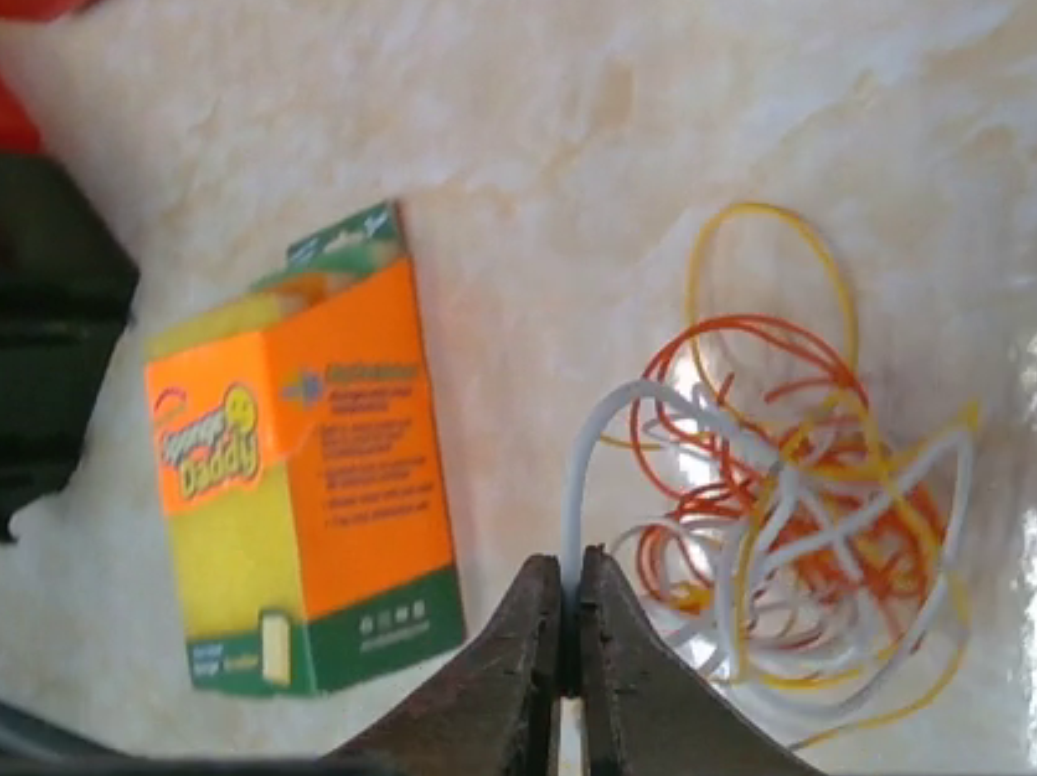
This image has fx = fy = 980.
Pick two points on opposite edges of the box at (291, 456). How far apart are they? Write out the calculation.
Physical size ≈ 9.5 cm
Edges: (157, 476), (436, 435)
Size in pixels = sqrt((436 - 157)^2 + (476 - 435)^2) = 282 px
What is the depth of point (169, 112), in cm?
42.9
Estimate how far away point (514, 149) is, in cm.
31.3
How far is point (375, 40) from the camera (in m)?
0.347
